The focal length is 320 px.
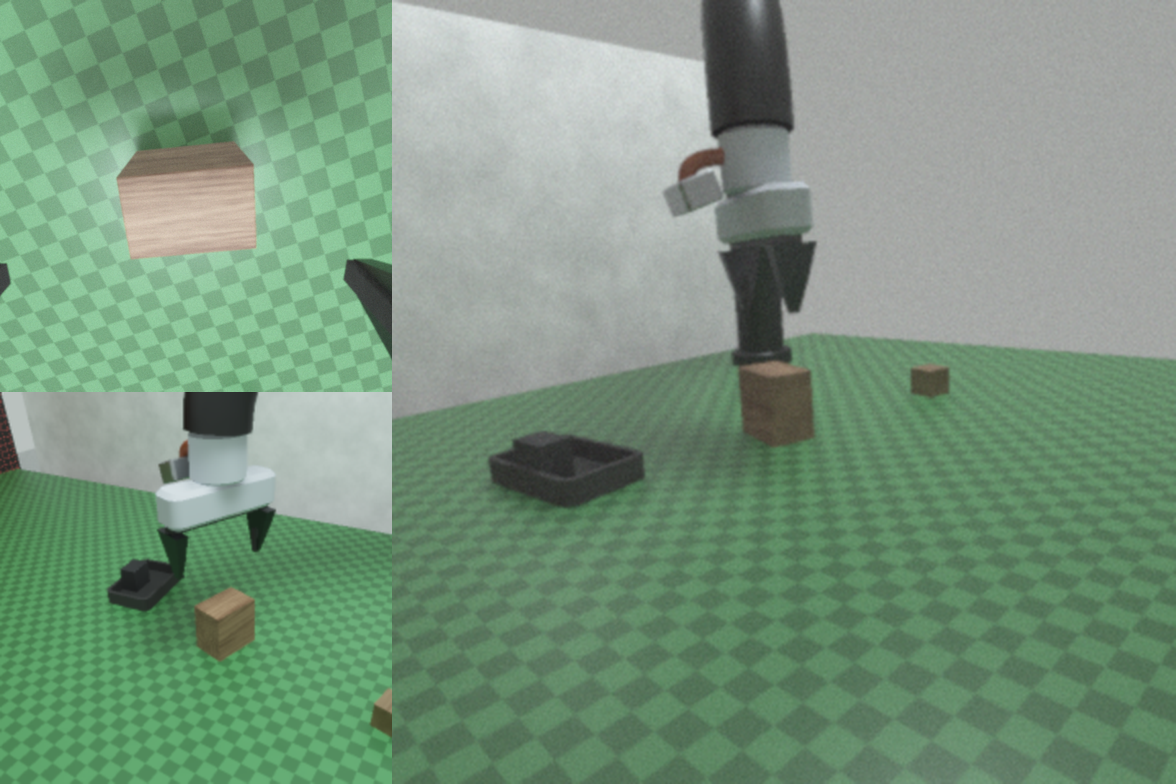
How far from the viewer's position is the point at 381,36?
18.0 centimetres

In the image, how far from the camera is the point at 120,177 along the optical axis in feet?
0.454

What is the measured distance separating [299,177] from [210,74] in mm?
84

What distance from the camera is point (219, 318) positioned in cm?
23.8

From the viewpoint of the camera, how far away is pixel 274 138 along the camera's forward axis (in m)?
0.196

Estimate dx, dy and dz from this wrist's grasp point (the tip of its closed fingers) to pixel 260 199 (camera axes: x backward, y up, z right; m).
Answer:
(-0.114, 0.020, 0.047)

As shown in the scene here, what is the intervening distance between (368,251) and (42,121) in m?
0.228

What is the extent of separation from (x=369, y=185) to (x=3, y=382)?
313 mm

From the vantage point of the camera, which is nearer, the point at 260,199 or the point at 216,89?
the point at 216,89

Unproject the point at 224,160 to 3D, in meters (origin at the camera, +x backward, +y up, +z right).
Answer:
(-0.150, 0.017, 0.013)

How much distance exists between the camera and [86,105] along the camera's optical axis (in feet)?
0.611

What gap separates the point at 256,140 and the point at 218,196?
0.069 meters

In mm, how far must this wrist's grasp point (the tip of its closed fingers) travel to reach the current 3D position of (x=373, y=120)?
163

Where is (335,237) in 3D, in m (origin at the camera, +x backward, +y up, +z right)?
(-0.219, -0.028, 0.094)

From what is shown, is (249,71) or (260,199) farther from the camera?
(260,199)

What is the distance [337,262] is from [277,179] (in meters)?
0.075

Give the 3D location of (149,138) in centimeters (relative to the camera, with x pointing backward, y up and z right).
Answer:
(-19.4, 3.5, -2.8)

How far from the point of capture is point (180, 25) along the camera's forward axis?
17.4 centimetres

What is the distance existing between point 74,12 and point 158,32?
0.046m

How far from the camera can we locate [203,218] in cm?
14.5

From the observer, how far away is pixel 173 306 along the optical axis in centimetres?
23.4

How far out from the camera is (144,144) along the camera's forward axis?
195 mm
